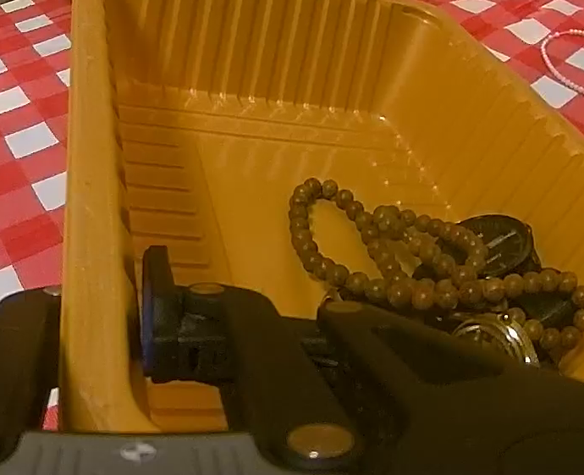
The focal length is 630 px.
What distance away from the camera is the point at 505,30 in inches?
16.53

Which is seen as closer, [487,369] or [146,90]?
[487,369]

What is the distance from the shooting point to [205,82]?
306 millimetres

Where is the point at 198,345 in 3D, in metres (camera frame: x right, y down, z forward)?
(-0.014, 0.017, 0.100)

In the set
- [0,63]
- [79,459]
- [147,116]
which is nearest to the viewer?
[79,459]

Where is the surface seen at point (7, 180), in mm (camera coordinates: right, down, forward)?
(-153, -28, 315)

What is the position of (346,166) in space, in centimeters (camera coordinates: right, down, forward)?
(2.6, -3.2, 29.4)

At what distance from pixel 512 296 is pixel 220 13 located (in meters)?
0.188

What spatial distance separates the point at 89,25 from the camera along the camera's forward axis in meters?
0.194

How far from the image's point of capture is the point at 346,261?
0.242 m

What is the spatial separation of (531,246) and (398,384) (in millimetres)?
173

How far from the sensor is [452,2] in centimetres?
45.2

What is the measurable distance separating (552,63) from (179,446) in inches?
15.46

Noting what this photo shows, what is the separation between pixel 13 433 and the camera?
0.063 m

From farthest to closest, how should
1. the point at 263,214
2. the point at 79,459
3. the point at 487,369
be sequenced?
the point at 263,214 > the point at 487,369 > the point at 79,459

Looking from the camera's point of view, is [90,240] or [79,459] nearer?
[79,459]

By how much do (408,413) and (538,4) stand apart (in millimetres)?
458

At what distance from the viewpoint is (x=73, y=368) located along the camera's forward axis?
9.7 centimetres

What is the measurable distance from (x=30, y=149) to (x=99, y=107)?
20.2 cm

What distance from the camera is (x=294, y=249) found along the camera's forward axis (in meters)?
0.238

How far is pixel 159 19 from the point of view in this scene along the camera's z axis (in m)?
0.282

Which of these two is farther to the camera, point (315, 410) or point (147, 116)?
point (147, 116)

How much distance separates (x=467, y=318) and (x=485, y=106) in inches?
4.57
